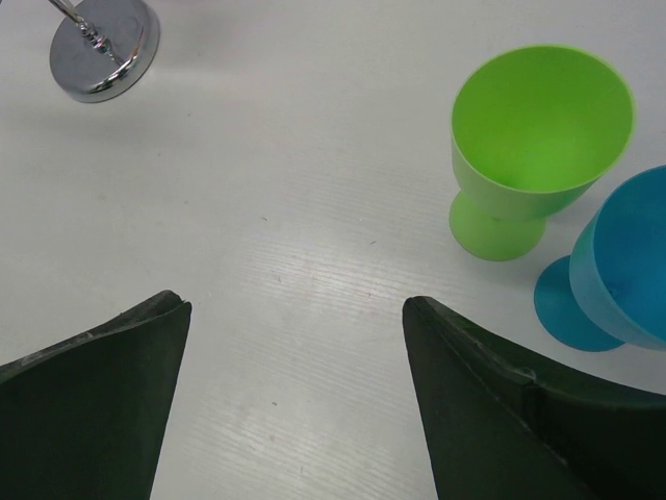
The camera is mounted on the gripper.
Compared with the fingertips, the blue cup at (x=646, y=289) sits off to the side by 216 millimetres right.
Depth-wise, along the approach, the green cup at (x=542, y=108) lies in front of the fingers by 145 millimetres.
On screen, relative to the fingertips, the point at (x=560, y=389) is lower.
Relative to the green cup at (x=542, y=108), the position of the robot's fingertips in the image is lower.
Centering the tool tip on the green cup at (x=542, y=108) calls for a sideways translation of 141 millimetres right.
